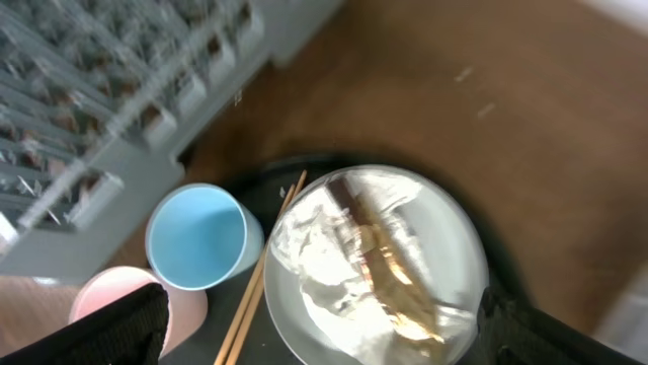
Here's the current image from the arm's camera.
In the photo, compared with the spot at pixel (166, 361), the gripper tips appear higher.
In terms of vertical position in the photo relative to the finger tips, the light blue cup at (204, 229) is further up.
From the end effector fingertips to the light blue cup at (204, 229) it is 215 millimetres.
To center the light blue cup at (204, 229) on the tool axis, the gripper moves 102 millimetres to the left and 85 millimetres down.
